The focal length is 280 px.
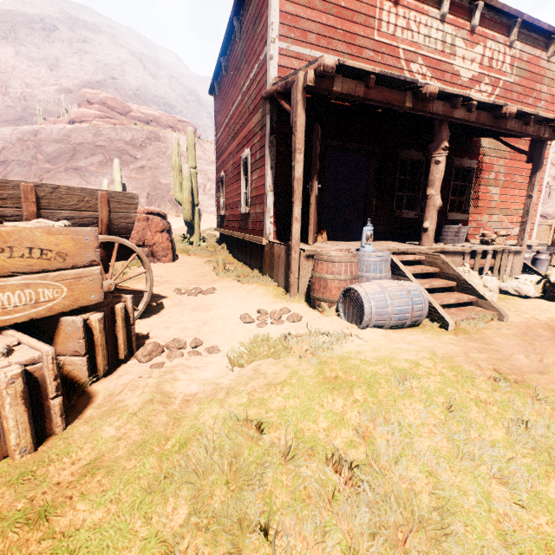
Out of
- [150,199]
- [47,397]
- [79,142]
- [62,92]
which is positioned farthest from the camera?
[62,92]

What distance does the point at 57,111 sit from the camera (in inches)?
2208

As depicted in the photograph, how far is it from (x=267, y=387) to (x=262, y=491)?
0.75m

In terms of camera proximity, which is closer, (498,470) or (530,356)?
(498,470)

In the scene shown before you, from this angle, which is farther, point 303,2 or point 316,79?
point 303,2

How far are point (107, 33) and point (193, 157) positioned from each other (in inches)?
4098

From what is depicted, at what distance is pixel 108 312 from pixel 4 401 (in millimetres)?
1041

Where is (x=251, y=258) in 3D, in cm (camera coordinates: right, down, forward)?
(-79, -56, 832)

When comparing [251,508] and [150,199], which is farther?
[150,199]

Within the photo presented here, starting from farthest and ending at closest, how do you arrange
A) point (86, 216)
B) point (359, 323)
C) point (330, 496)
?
point (359, 323)
point (86, 216)
point (330, 496)

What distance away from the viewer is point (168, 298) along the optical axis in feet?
14.9

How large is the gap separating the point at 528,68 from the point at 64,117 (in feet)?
188

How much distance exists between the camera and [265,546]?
1207mm

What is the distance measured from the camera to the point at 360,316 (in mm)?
3527

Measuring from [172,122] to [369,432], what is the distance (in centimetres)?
5574

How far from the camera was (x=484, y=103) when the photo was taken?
5.19 m

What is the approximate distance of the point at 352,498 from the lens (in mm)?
1349

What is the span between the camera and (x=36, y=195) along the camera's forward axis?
259 centimetres

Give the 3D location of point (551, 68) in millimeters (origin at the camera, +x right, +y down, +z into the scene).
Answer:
(8488, -6497, 8609)

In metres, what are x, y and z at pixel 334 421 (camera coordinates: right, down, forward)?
(0.38, 0.96, 1.86)

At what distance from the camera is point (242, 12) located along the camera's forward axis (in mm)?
7578

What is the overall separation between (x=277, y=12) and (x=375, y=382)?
280 inches

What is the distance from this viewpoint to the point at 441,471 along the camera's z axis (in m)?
1.55
